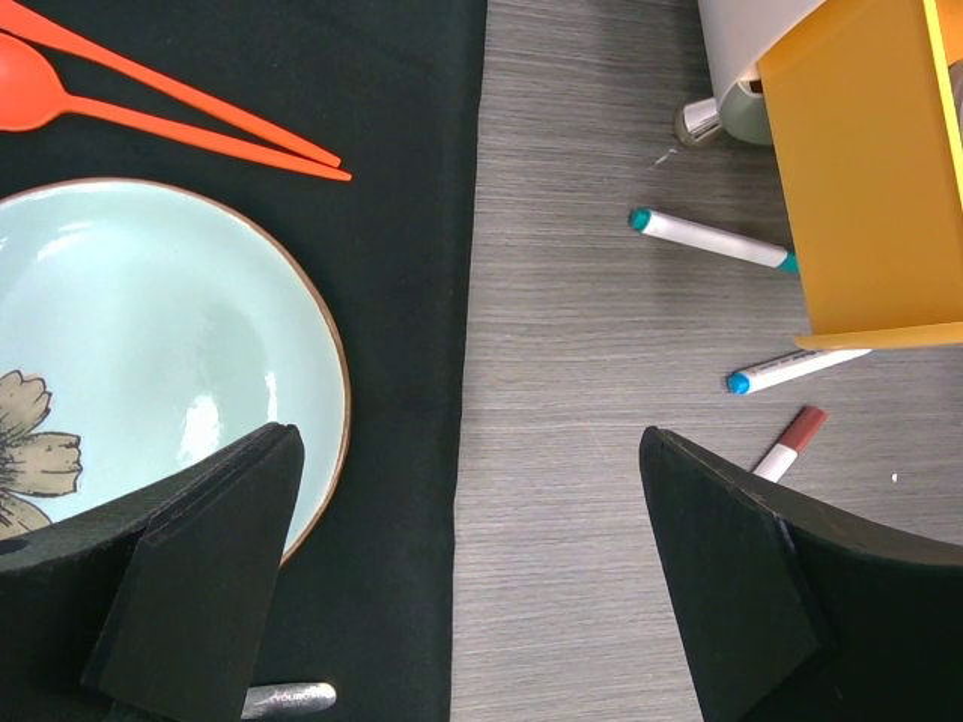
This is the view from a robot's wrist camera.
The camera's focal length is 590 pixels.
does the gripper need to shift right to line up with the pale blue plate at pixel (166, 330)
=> No
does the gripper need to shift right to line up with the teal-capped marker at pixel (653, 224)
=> Yes
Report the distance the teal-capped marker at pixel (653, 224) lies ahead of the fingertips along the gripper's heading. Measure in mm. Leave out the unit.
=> 181
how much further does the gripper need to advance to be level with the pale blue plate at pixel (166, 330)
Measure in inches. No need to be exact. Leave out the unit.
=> 4
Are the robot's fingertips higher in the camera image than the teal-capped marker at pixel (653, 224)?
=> No
